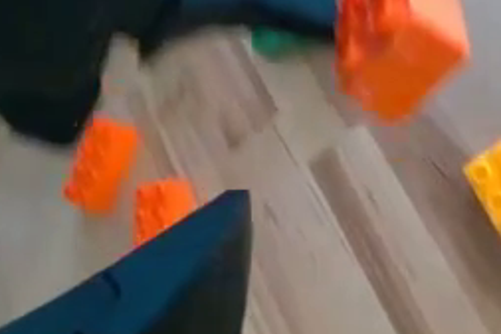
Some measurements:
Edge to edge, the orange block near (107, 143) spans 4 centimeters.
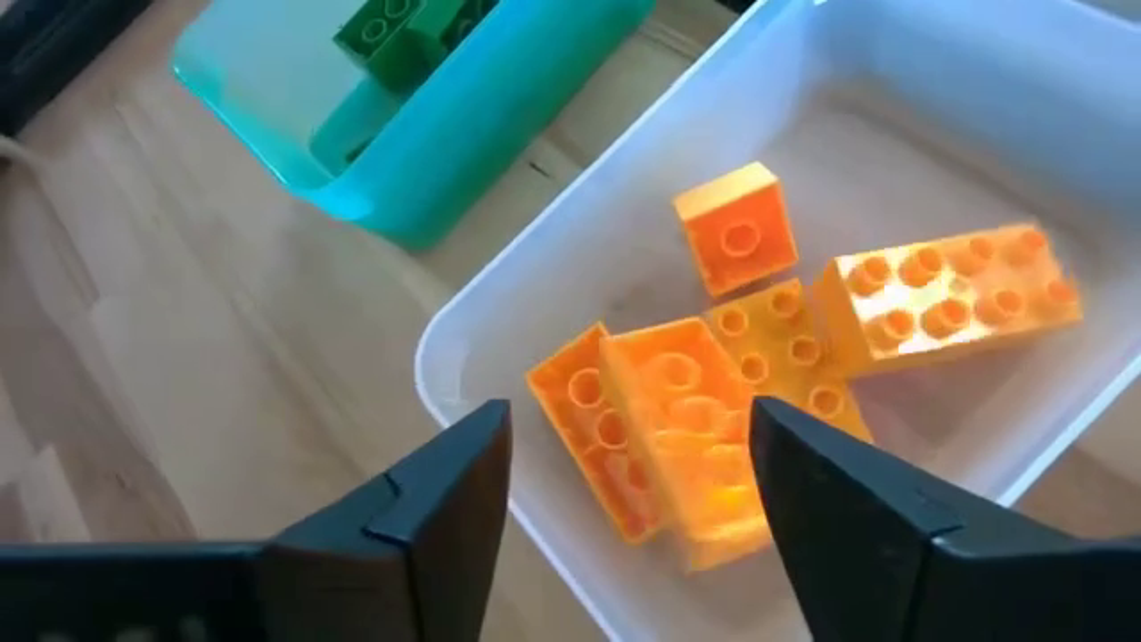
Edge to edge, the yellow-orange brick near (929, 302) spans 3 centimeters.
